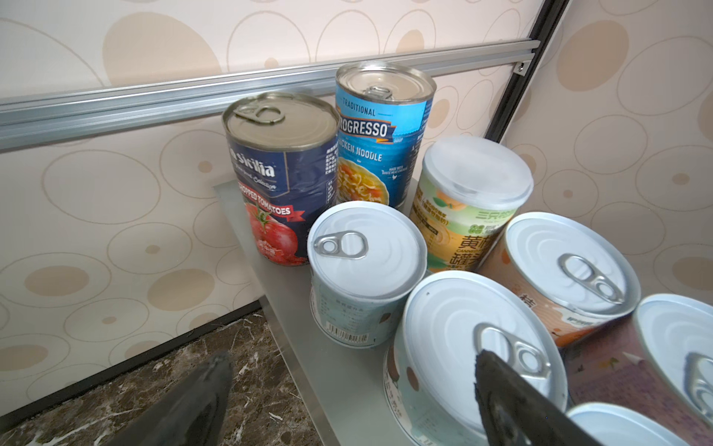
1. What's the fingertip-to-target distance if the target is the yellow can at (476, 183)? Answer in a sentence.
I'd put it at 13.3 centimeters.
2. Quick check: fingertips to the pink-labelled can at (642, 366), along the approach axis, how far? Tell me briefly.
Estimated 1.7 centimeters.
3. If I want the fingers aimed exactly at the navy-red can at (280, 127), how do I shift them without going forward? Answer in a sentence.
Go 4.4 centimeters to the left and 6.7 centimeters up.
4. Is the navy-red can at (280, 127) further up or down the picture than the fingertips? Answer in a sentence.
In the picture, the navy-red can at (280, 127) appears further up.
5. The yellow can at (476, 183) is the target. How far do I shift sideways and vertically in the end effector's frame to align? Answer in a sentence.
The sideways and vertical offset from the gripper's axis to the yellow can at (476, 183) is 8.4 centimeters to the right and 3.5 centimeters up.
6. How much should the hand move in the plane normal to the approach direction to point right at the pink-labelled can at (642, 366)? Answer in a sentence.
The in-plane displacement from the gripper axis to the pink-labelled can at (642, 366) amounts to 14.3 centimeters to the right and 2.6 centimeters down.
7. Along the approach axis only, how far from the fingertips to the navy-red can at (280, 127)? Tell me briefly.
Close to 10.5 centimeters.
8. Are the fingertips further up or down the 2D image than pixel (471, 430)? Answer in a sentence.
The fingertips are further up in the 2D image.
